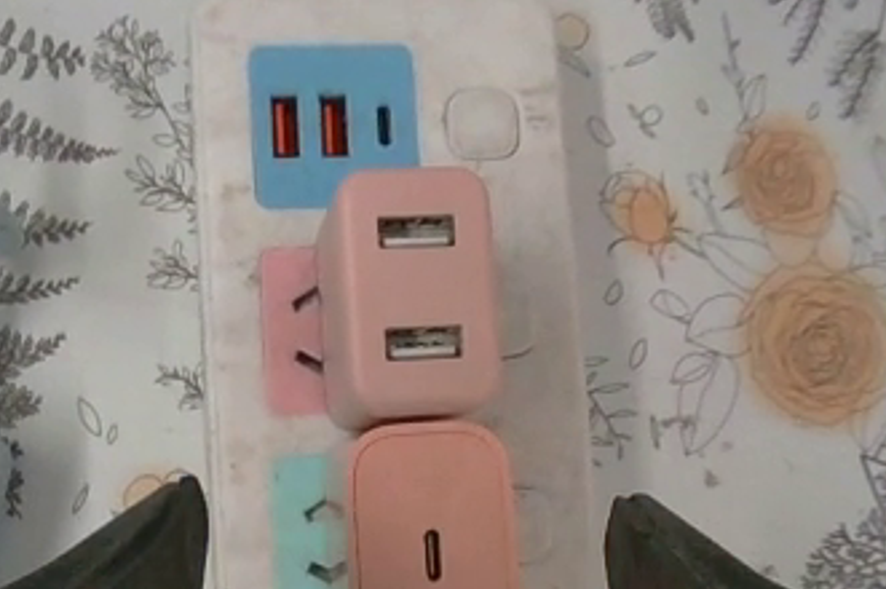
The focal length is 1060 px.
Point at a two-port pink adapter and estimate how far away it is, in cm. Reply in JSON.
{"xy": [410, 306], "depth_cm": 16.8}
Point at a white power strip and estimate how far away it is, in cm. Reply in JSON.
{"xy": [539, 277], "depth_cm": 22.0}
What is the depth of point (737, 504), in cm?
25.3
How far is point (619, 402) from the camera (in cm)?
25.1
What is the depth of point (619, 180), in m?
0.257
